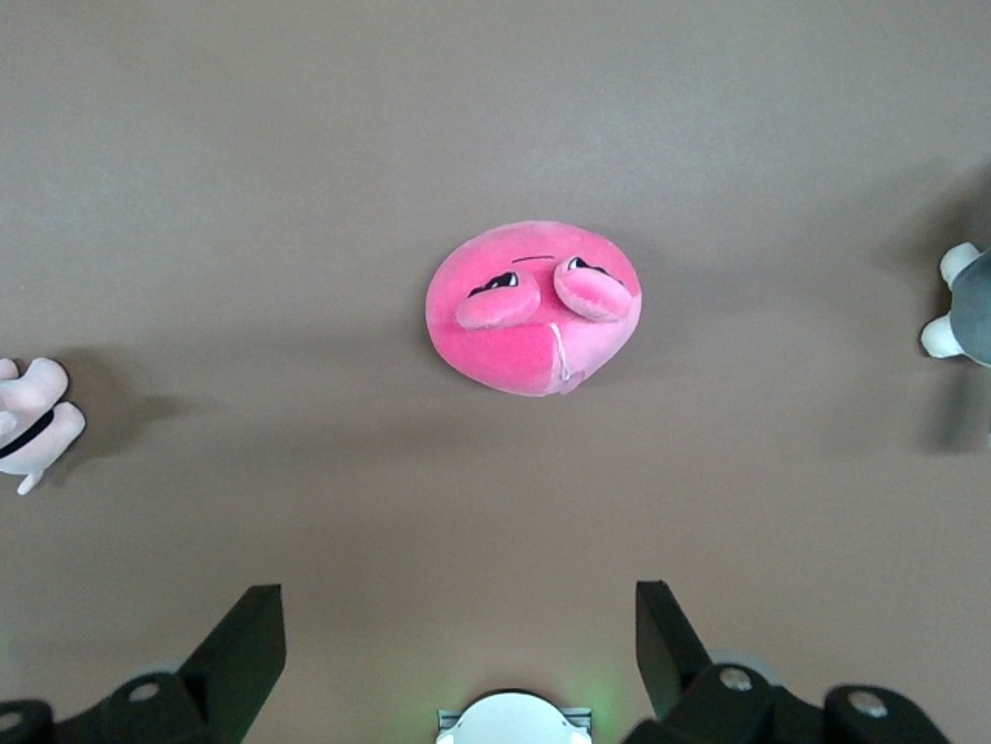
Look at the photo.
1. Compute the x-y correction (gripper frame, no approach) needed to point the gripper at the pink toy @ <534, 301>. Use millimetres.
Right: 38 millimetres, up: 80 millimetres.
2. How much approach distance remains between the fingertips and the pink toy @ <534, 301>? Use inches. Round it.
10 inches.
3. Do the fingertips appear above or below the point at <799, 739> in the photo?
Above.
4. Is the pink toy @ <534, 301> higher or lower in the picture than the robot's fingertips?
Higher.
